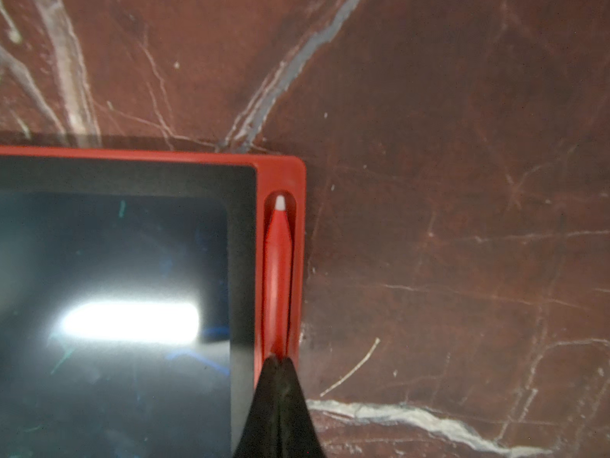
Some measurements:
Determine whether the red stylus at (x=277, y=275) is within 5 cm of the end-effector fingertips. Yep.
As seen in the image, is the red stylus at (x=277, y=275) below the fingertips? Nope.
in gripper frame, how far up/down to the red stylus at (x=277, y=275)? Up: 3.5 cm.
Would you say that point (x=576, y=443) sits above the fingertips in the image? Nope.
